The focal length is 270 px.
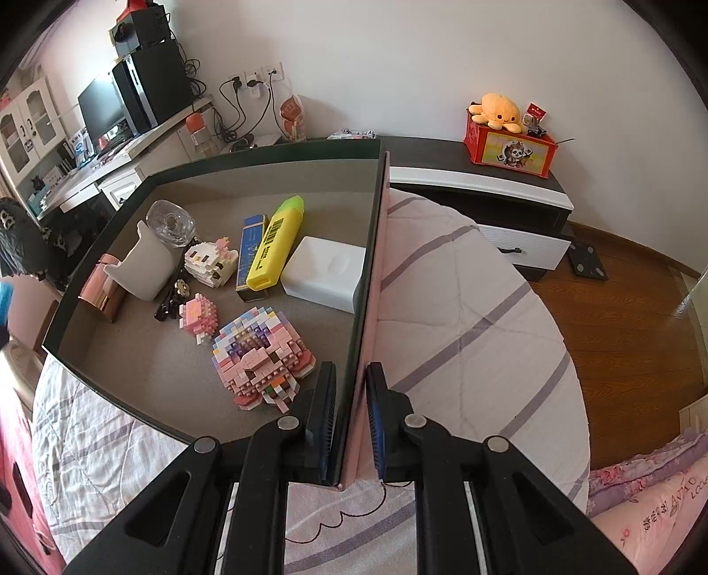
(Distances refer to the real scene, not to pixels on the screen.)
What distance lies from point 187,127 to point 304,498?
1147 millimetres

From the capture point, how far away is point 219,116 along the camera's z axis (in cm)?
94.0

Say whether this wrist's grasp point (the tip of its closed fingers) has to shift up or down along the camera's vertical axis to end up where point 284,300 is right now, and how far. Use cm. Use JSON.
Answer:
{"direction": "up", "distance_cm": 3.8}

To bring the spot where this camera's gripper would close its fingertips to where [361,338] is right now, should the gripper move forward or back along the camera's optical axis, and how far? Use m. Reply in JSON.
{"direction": "back", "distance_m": 0.019}

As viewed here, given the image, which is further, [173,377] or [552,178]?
[552,178]

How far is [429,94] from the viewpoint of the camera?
0.795 m

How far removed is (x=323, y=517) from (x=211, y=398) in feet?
0.314

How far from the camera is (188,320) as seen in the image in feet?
0.519

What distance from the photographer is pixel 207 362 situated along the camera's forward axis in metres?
0.159

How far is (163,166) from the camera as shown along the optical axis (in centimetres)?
74.7

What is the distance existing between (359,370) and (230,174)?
0.239 metres

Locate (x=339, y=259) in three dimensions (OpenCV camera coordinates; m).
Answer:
(-0.006, -0.027, 0.166)

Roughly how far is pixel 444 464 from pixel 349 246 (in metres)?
0.140

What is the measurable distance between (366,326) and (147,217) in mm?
196

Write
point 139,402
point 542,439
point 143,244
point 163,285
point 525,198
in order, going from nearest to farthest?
point 542,439, point 139,402, point 143,244, point 163,285, point 525,198

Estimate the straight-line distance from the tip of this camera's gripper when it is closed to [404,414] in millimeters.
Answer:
50

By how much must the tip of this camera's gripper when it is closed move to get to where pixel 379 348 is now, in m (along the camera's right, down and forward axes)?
(0.016, -0.010, 0.028)

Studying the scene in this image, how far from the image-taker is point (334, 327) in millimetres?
164

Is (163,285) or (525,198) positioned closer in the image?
(163,285)

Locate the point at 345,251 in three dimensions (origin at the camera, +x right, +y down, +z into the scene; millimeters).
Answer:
(-2, -32, 169)

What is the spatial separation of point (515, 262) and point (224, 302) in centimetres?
109.3

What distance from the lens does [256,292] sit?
0.173 metres

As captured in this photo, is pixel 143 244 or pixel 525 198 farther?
pixel 525 198

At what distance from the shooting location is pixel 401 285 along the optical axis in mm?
179

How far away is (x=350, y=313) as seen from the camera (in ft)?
0.550

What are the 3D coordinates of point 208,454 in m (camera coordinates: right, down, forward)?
(-0.040, 0.043, 0.061)

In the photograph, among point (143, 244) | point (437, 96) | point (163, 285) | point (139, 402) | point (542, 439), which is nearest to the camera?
point (542, 439)
